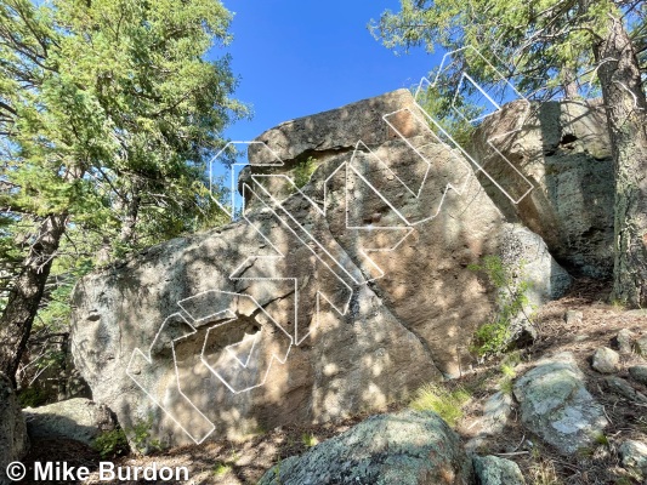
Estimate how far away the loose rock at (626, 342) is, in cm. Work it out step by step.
Opposite edges: (625, 328), (625, 354)
True size ≈ 24.6 cm
Apparent size = 354 − 328 = 26 px
Focal length ≈ 350 px
Distance = focal length × true size / apparent size = 350 × 24.6 / 26 = 331.2 cm
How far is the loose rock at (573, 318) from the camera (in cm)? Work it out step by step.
Opposite edges: (564, 317), (583, 317)
True size ≈ 22.8 cm
Apparent size = 583 − 564 = 19 px
Distance = focal length × true size / apparent size = 350 × 22.8 / 19 = 420.0 cm
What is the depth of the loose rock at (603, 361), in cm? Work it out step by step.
Opposite edges: (591, 360), (619, 360)
True size ≈ 25.0 cm
Apparent size = 619 − 591 = 28 px
Distance = focal length × true size / apparent size = 350 × 25.0 / 28 = 312.5 cm
